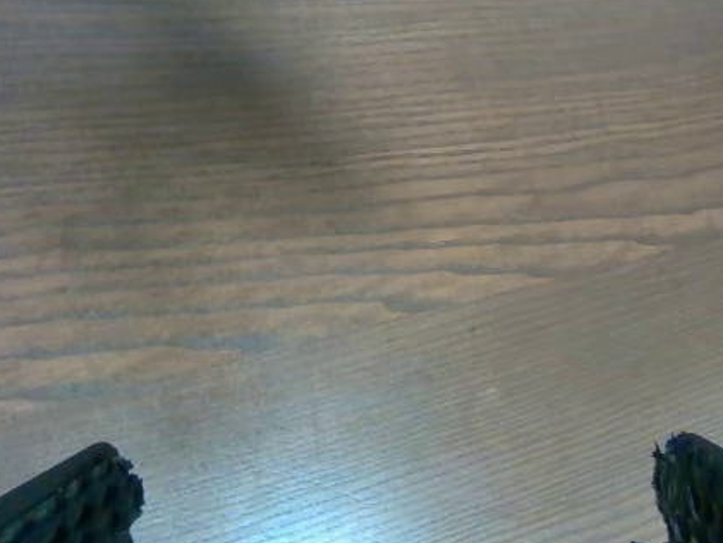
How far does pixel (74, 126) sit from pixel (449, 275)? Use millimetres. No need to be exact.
207
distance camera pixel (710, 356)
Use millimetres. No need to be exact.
357
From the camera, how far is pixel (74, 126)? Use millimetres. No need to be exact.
279
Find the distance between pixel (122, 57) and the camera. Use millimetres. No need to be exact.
290
